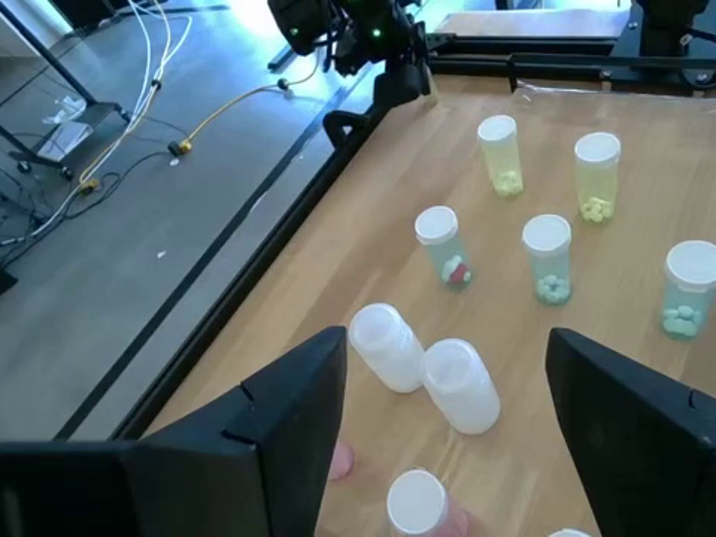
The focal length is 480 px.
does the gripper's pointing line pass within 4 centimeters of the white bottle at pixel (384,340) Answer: no
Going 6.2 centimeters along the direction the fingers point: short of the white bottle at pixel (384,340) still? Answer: yes
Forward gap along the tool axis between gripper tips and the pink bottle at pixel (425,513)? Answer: around 6.2 centimeters
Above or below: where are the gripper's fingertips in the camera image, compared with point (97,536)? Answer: above
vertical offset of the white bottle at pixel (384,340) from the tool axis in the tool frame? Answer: 7.1 centimeters down
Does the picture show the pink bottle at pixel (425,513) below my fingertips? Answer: yes
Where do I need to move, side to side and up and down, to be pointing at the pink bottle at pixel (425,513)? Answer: 0.1 centimeters to the left, 11.2 centimeters down
